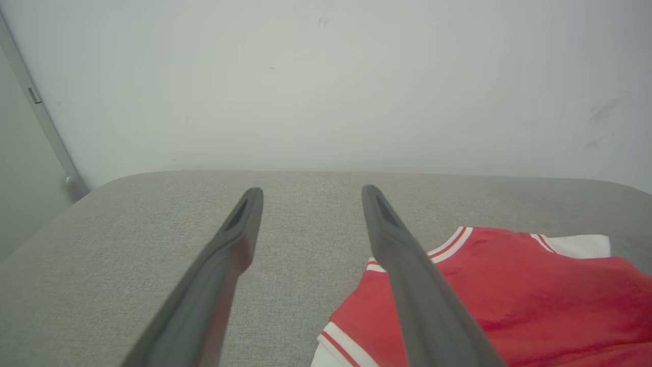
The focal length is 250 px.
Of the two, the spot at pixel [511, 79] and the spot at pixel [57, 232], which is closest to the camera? The spot at pixel [57, 232]
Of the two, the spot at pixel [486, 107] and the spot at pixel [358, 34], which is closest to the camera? The spot at pixel [358, 34]
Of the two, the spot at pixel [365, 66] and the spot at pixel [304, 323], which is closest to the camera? The spot at pixel [304, 323]
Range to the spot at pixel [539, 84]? About 55.6 centimeters
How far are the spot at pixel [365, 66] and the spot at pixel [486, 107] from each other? About 31.0 centimeters
